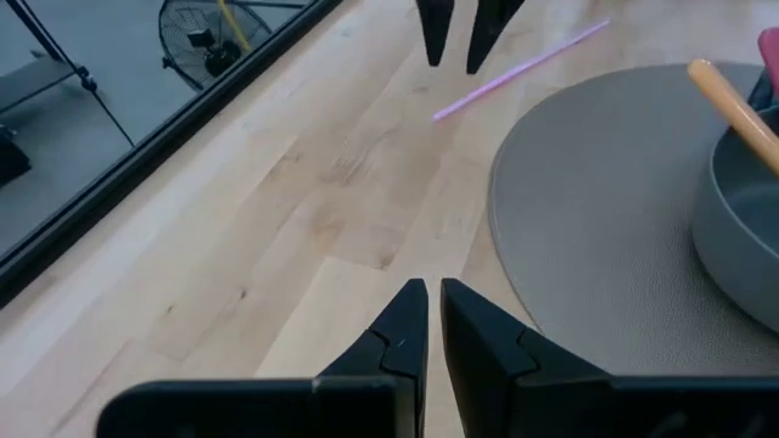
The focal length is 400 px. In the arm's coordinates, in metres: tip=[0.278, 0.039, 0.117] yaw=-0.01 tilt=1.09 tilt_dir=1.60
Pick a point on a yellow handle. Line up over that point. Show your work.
Yellow handle: pixel (747, 123)
Spot straight below the gripper: (430, 425)
Offset right in the image ~ 0.190 m
Offset up in the image ~ 0.134 m
Image right, in the arm's axes = (cos(yaw), sin(yaw)) = (cos(-0.01), sin(-0.01)) = (1.000, -0.010)
Image up, in the arm's axes = (-sin(yaw), cos(yaw)) = (0.010, 1.000)
Move = offset right * image right + offset up * image up = 0.190 * (1.000, -0.010) + 0.134 * (0.010, 1.000) = (0.191, 0.132) m
Goal = tip + move = (0.278, 0.039) + (0.191, 0.132) = (0.469, 0.171) m
Length of the move = sqrt(0.191**2 + 0.132**2) = 0.232 m
Lined up already (within 0.02 m)? 0.232 >= 0.02, so no
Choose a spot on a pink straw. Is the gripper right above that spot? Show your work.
Pink straw: pixel (528, 65)
Spot straight below the gripper: (430, 425)
Offset right in the image ~ 0.124 m
Offset up in the image ~ 0.342 m
Image right, in the arm's axes = (cos(yaw), sin(yaw)) = (cos(-0.01), sin(-0.01)) = (1.000, -0.010)
Image up, in the arm's axes = (-sin(yaw), cos(yaw)) = (0.010, 1.000)
Move = offset right * image right + offset up * image up = 0.124 * (1.000, -0.010) + 0.342 * (0.010, 1.000) = (0.127, 0.341) m
Goal = tip + move = (0.278, 0.039) + (0.127, 0.341) = (0.405, 0.380) m
Length of the move = sqrt(0.127**2 + 0.341**2) = 0.364 m
Lined up (within 0.02 m)? 0.364 >= 0.02, so no
